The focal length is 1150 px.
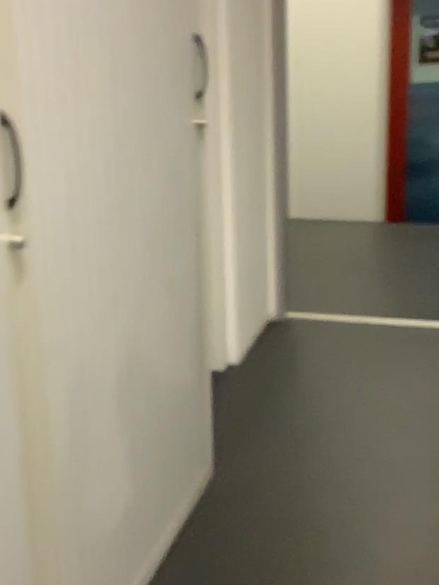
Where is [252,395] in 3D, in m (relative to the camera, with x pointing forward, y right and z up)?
(3.54, 0.10, -0.32)

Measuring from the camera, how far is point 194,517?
2.85m

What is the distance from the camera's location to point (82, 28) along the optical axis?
206 cm

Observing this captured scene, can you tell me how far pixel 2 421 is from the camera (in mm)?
1838

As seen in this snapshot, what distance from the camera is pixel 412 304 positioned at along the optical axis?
425cm

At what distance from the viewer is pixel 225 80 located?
3.53 m

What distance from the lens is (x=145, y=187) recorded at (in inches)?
98.9

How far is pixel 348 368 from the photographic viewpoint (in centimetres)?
371

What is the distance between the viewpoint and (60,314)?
2.05m

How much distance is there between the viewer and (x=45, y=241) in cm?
196
